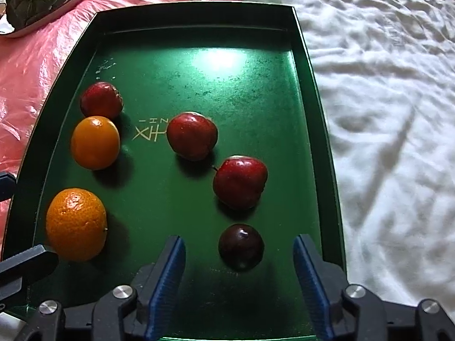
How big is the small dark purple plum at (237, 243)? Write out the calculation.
Real span: about 2.8 cm
Edges: (226, 228), (255, 266)
Span in the image = sqrt((255 - 226)^2 + (266 - 228)^2) = 48 px
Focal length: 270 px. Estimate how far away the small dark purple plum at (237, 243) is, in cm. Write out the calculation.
Depth = focal length * real span / span in the image = 270 * 2.8 / 48 = 15.8 cm
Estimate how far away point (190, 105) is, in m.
0.21
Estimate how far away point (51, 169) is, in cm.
17.7
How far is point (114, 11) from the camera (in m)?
0.23
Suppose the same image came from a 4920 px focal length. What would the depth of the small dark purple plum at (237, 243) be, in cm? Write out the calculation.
Depth = focal length * real span / span in the image = 4920 * 2.8 / 48 = 287.0 cm
